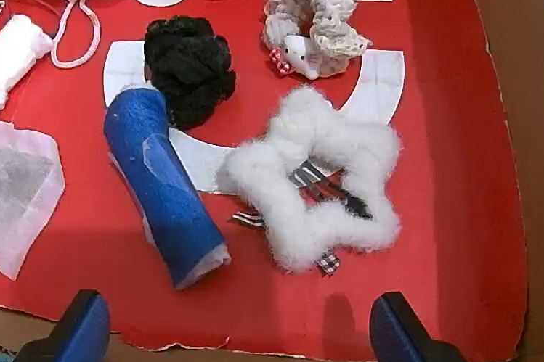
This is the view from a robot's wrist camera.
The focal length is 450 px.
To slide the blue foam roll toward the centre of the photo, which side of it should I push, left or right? left
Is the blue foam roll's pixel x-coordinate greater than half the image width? no
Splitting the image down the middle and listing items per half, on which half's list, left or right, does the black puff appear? left
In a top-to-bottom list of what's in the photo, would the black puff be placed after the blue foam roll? no
